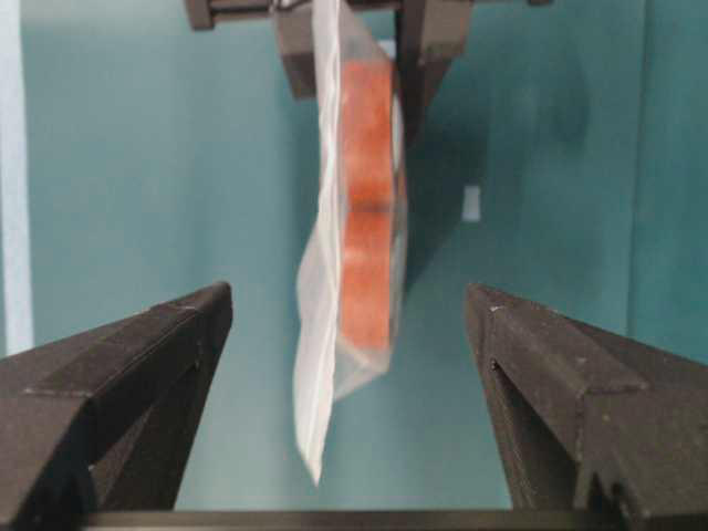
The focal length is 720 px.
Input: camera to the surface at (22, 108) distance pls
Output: 408 mm.
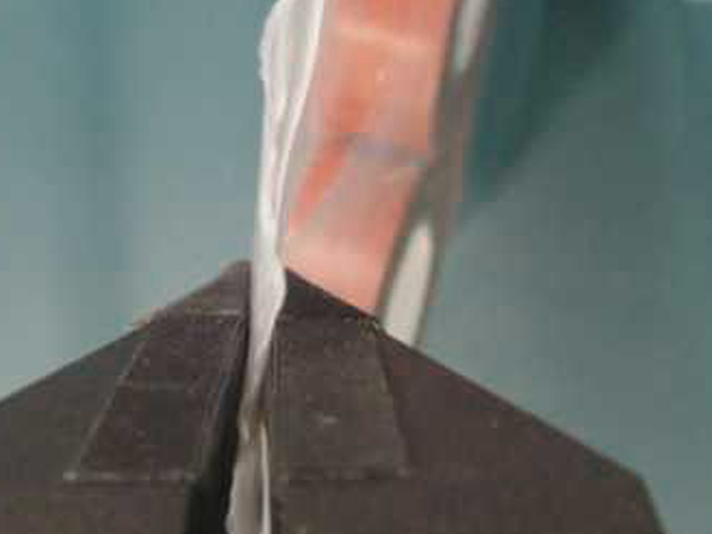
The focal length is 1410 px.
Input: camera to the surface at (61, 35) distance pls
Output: 362 mm.
